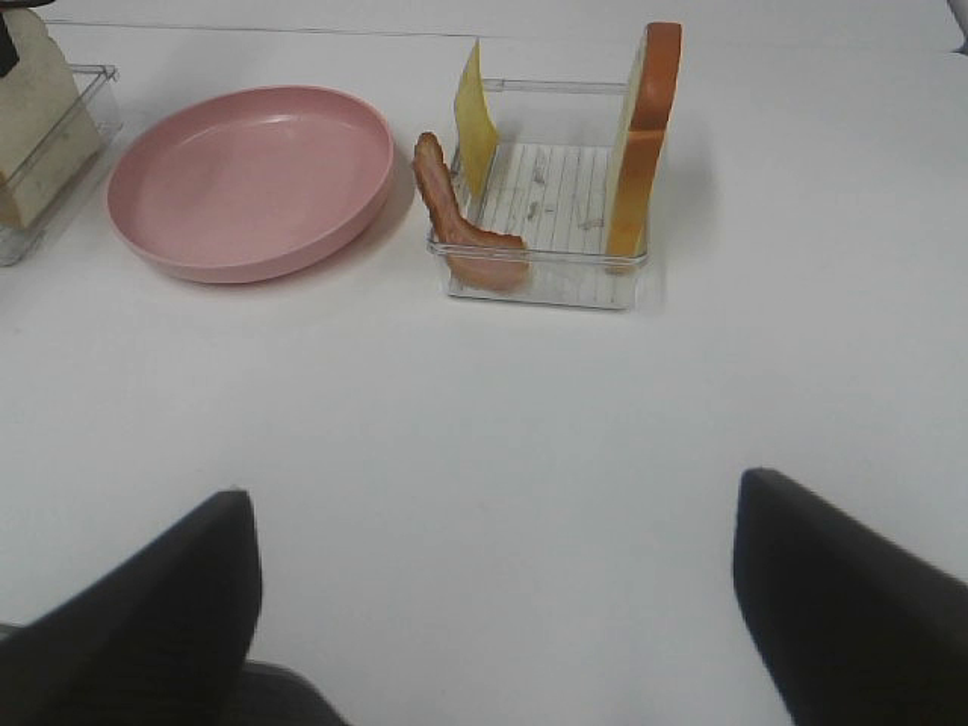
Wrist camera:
gripper pushed 70 cm where it points... still short of the pinched bacon strip? True or false? false
In this picture, the pinched bacon strip is left of the gripper or right? right
